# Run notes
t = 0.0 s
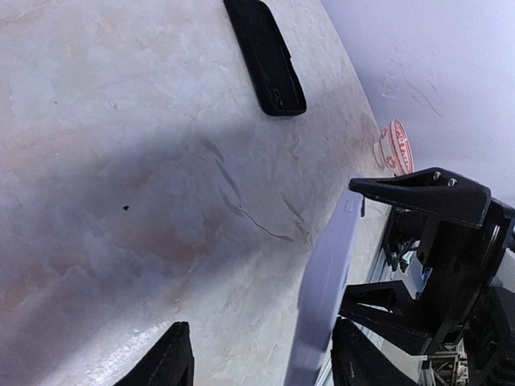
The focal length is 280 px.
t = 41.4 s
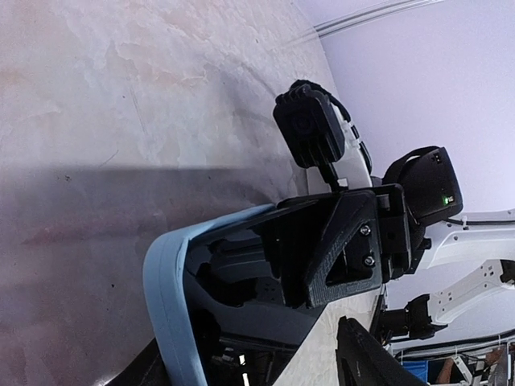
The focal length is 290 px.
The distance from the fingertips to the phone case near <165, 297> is 4 cm.
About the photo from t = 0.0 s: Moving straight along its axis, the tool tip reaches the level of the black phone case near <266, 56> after 25 cm.
